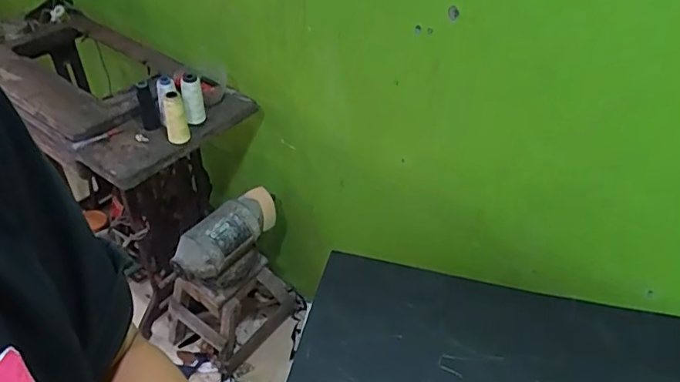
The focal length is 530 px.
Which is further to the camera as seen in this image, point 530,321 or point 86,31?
point 86,31

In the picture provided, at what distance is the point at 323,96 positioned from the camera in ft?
4.06

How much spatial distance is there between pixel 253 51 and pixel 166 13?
296 millimetres

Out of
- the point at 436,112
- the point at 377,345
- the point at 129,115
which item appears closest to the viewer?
the point at 377,345

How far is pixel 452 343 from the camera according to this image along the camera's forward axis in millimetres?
763

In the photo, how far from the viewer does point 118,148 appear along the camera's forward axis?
3.599 ft

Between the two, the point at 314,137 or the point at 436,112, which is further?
the point at 314,137

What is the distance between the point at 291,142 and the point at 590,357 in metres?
0.85

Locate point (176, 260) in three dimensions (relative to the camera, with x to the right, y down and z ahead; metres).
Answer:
(-0.383, 0.164, 1.235)

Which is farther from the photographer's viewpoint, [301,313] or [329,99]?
[301,313]

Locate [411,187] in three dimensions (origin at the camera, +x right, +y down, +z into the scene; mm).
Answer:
(161, -8, 1188)

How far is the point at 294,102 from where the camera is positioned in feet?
4.30

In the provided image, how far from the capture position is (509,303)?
824 millimetres

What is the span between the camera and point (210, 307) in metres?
1.36

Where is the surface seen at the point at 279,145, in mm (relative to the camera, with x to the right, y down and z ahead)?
(-159, -118, 1382)

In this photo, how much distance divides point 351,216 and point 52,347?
1080 millimetres

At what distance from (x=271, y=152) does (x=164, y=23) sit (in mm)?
446

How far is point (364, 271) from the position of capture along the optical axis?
2.928ft

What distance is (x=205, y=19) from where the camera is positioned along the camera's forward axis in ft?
4.30

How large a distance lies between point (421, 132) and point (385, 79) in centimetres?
15.3

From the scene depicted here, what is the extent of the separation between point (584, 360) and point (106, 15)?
1475 millimetres

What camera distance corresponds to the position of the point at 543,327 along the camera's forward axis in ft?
2.58

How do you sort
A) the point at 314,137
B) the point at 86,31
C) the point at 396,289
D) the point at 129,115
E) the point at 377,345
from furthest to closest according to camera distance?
the point at 86,31
the point at 314,137
the point at 129,115
the point at 396,289
the point at 377,345
